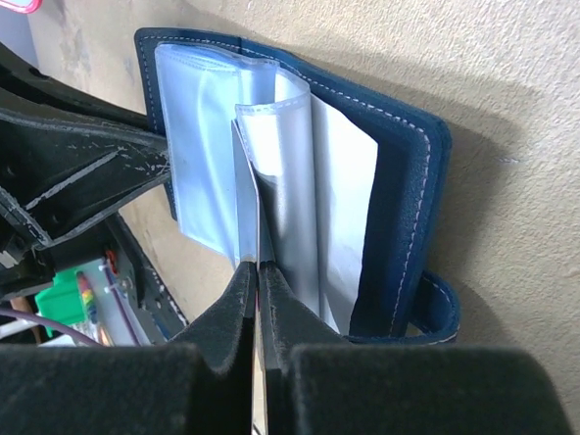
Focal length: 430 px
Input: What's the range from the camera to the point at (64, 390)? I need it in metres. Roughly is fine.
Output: Approx. 0.03 m.
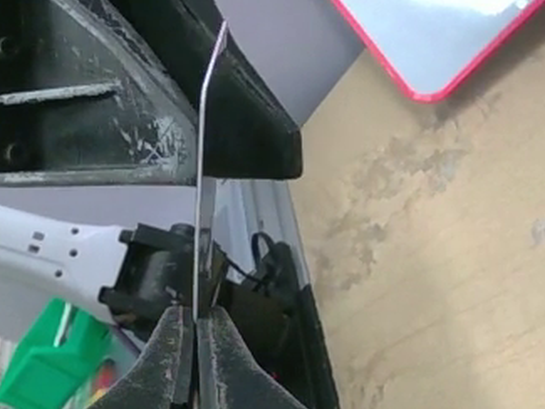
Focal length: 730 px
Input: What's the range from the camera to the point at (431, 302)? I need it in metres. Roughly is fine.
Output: Approx. 0.47 m.
